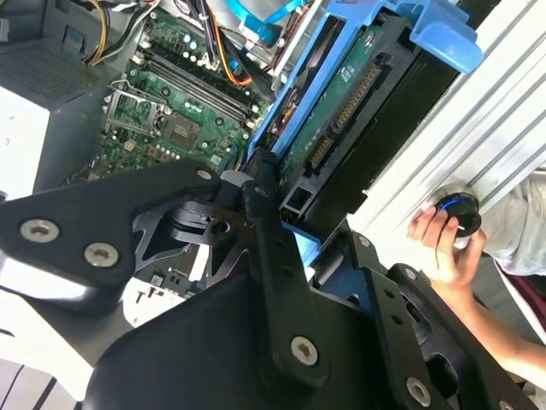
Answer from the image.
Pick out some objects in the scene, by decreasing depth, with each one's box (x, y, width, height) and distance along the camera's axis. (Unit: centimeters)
1. green motherboard: [90, 9, 177, 170], 42.8 cm
2. green motherboard: [280, 26, 103, 160], 10.7 cm

